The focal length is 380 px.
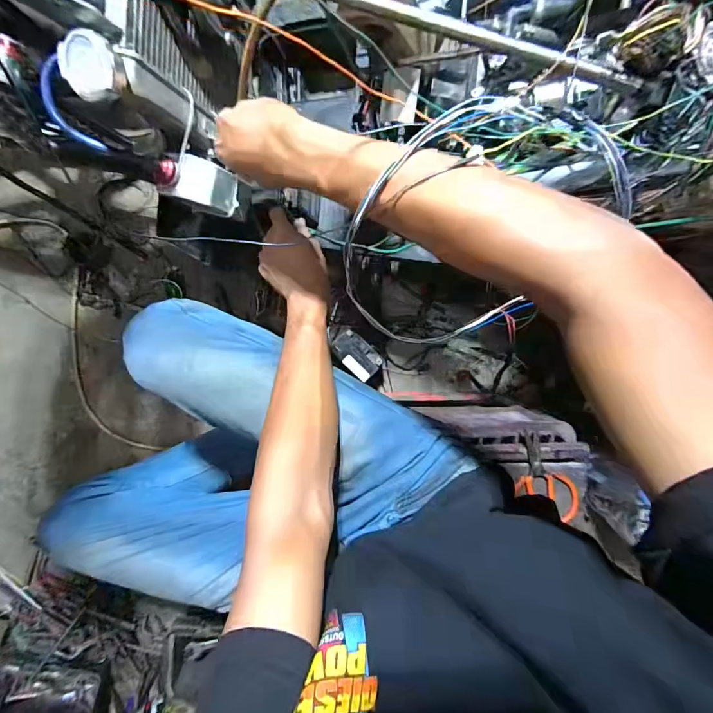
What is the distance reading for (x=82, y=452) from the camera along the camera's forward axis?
3.061ft

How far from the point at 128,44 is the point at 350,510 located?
0.536 metres

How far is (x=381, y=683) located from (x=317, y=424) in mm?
203

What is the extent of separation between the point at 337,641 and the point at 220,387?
27.5 centimetres

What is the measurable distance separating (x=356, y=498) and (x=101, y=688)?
3.337 ft

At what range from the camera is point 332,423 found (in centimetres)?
39.4

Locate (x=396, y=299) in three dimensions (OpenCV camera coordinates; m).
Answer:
(0.095, -0.137, 0.913)

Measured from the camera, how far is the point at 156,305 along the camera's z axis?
1.507ft

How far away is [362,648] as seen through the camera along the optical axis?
0.876 ft

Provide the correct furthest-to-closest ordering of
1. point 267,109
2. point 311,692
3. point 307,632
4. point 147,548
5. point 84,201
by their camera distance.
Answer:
point 84,201
point 147,548
point 267,109
point 307,632
point 311,692

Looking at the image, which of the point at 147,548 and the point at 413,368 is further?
the point at 413,368

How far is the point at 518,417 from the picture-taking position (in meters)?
0.727

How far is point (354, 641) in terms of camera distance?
0.269 m

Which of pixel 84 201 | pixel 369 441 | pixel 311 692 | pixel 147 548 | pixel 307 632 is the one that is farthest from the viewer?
pixel 84 201

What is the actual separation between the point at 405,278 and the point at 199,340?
56.9cm

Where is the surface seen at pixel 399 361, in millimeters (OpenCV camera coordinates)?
(106, 13, 924)

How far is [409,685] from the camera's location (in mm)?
256

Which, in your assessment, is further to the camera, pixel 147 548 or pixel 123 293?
pixel 123 293

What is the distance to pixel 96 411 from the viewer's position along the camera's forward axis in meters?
0.946

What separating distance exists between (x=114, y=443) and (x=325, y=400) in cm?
83.4

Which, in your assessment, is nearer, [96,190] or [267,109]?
[267,109]

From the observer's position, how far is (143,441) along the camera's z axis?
98.5 cm

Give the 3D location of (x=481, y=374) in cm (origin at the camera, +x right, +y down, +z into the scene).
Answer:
(31.3, 4.6, 95.1)
